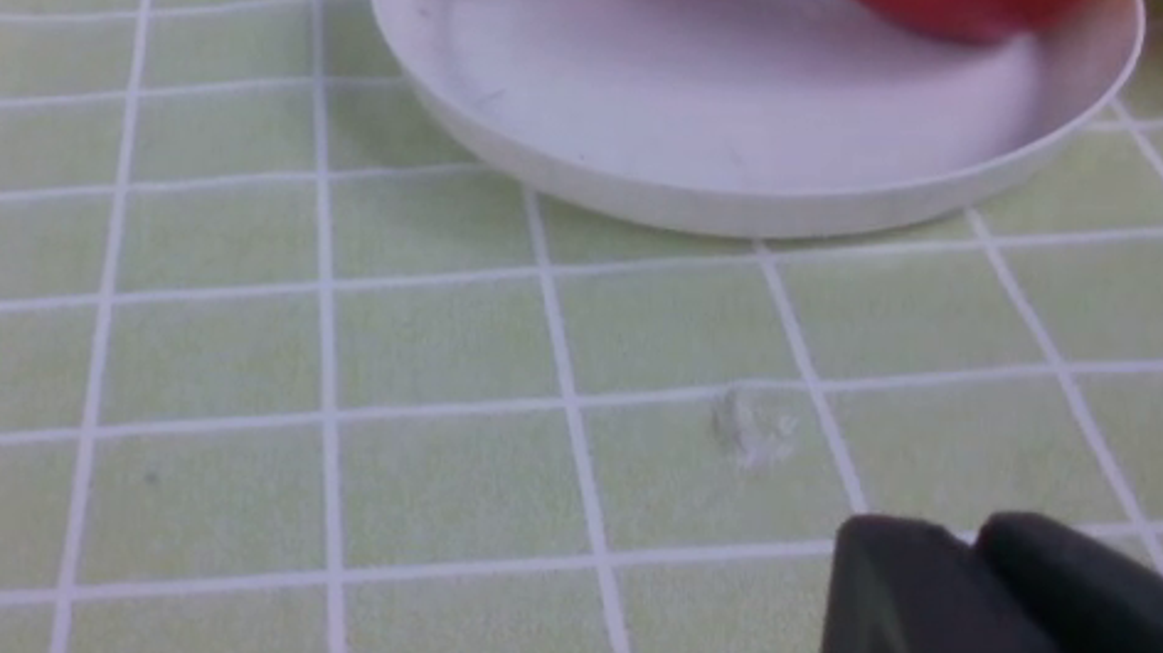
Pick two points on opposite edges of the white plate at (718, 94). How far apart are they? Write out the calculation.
True span ≈ 16.9 cm
Edge pixels: (374, 2), (1094, 115)
Span in pixels = sqrt((1094 - 374)^2 + (115 - 2)^2) = 729 px
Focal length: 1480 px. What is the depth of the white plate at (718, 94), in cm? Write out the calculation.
Distance = focal length * true span / span in pixels = 1480 * 16.9 / 729 = 34.3 cm
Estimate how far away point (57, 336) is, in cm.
31.7
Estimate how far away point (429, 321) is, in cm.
31.5
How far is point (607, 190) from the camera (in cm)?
32.1
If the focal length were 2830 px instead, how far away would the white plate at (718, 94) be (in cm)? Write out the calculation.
Distance = focal length * true span / span in pixels = 2830 * 16.9 / 729 = 65.6 cm
